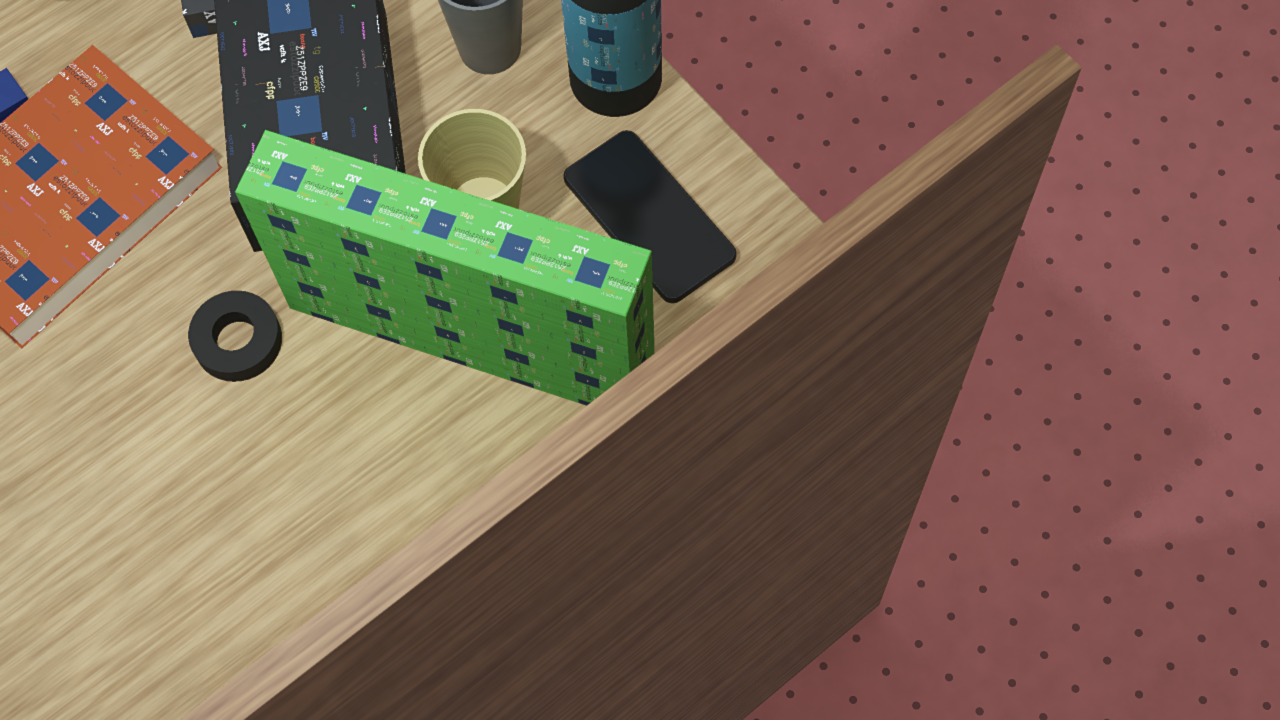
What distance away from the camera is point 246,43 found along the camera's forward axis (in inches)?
57.27

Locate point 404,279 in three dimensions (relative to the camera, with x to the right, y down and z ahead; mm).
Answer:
(-165, -56, 1318)

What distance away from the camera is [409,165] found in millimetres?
1508

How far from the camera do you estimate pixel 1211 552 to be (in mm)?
2120

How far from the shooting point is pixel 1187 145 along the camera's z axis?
231.9 centimetres

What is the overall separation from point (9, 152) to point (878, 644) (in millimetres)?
1085

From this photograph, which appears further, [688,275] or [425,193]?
[688,275]

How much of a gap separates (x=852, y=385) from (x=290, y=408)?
44.7 centimetres

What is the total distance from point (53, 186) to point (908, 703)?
108.6 cm

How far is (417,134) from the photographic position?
1.518m

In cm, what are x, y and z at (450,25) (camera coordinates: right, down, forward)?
(-14.9, -26.3, 147.9)

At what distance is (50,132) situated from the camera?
149.0cm

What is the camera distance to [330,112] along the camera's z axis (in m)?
1.430

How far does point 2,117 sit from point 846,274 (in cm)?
79.7

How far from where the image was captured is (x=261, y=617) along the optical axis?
136.8cm

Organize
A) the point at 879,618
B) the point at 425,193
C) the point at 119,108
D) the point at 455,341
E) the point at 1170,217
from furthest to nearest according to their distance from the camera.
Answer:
the point at 1170,217 > the point at 879,618 > the point at 119,108 > the point at 455,341 > the point at 425,193

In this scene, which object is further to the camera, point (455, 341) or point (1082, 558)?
point (1082, 558)
